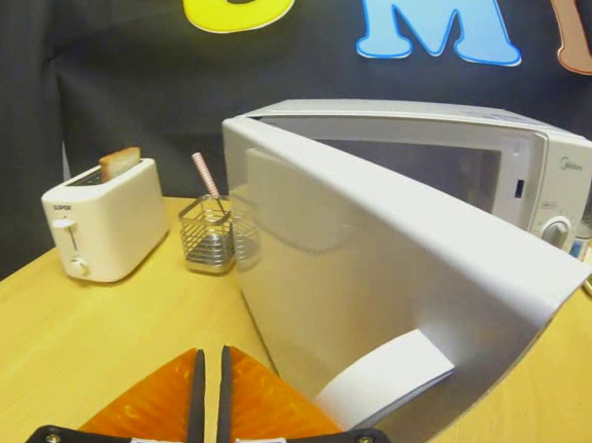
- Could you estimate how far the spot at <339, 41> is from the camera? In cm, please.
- 60.1 centimeters
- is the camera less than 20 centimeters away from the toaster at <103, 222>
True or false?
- false
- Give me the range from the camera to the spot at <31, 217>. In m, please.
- 0.746 meters
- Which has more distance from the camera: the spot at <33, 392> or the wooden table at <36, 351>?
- the wooden table at <36, 351>
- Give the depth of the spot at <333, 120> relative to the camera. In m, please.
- 0.308 meters
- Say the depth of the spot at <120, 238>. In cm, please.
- 44.1 centimeters
